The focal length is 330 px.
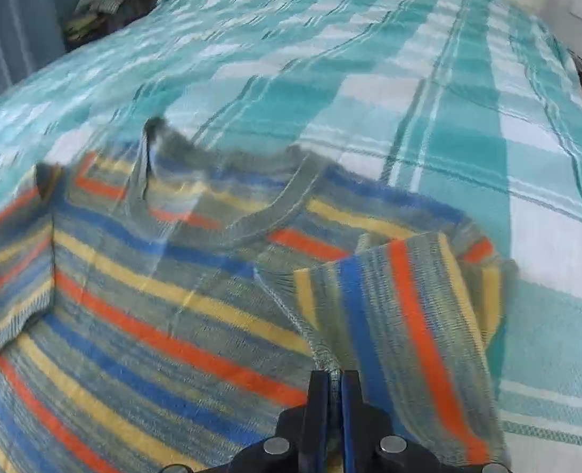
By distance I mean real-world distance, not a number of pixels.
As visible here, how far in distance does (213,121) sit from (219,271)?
17.6 cm

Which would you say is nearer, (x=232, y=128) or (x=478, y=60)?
(x=232, y=128)

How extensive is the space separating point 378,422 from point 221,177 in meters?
0.198

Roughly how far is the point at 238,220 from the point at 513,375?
18.0cm

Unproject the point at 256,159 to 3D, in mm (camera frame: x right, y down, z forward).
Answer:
(-26, -57, 238)

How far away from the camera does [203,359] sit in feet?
0.497

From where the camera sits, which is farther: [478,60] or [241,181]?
[478,60]

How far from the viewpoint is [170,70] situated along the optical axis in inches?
18.84

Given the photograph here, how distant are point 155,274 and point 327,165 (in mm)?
130

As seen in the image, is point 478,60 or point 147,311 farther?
point 478,60

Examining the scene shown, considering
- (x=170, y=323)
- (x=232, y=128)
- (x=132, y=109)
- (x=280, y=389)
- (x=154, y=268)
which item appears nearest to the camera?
(x=280, y=389)

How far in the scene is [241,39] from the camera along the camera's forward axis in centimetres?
58.6

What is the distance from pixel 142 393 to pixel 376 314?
0.408 feet

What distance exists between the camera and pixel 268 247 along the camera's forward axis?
0.190 m

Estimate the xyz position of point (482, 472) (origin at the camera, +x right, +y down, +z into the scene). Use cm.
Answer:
(4.0, 4.9, 4.7)

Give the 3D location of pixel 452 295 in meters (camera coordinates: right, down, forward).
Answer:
(0.076, 0.026, 0.140)

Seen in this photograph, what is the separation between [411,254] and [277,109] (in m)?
0.202

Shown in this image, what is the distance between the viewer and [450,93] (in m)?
0.316

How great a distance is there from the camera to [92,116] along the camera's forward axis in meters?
0.378

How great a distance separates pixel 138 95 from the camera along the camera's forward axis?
374 millimetres

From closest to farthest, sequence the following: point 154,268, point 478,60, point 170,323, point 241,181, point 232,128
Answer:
point 170,323 → point 154,268 → point 241,181 → point 232,128 → point 478,60

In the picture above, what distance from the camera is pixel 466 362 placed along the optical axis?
120 millimetres

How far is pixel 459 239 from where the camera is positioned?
0.174 meters
